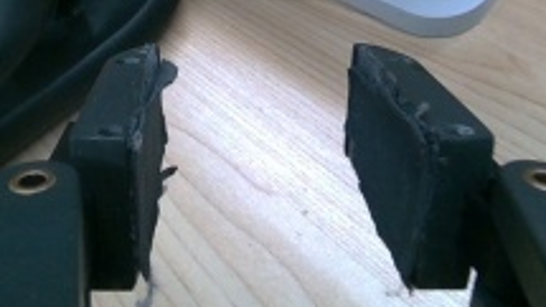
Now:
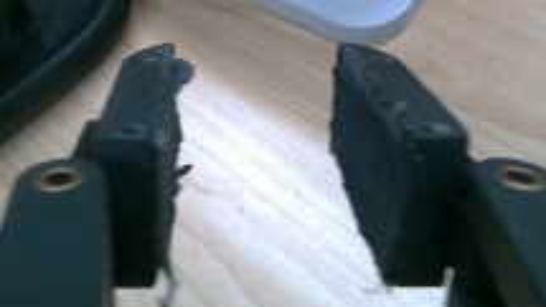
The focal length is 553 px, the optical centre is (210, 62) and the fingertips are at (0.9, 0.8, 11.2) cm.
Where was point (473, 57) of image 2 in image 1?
out of view
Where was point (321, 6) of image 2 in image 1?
out of view
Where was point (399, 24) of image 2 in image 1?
[479, 14]
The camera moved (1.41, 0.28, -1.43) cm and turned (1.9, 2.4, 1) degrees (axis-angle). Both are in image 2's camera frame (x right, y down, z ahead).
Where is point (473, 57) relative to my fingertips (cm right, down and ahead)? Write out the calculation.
Same point in image 1: out of view, so can't triangulate
Depth ≈ 21.7 cm
Right of the camera = (x − centre x) × depth ÷ focal length = (473 − 210) × 21.7 ÷ 553 = 10.3 cm
Down from the camera = (y − centre y) × depth ÷ focal length = (57 − 62) × 21.7 ÷ 553 = -0.2 cm
From the fingertips = (right, down, depth) − fingertips = (10.3, -0.2, 21.7) − (0.9, 0.8, 11.2) = (9.4, -1.0, 10.5) cm
Would the fingertips close on that exact spot? no
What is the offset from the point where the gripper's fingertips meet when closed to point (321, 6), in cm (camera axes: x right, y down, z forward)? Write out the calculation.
Same point in image 1: out of view, so can't triangulate
Depth ≈ 23.3 cm
Right of the camera = (x − centre x) × depth ÷ focal length = (321 − 210) × 23.3 ÷ 553 = 4.7 cm
Down from the camera = (y − centre y) × depth ÷ focal length = (6 − 62) × 23.3 ÷ 553 = -2.4 cm
From the fingertips = (right, down, depth) − fingertips = (4.7, -2.4, 23.3) − (0.9, 0.8, 11.2) = (3.8, -3.2, 12.1) cm
Would the fingertips close on that exact spot? no
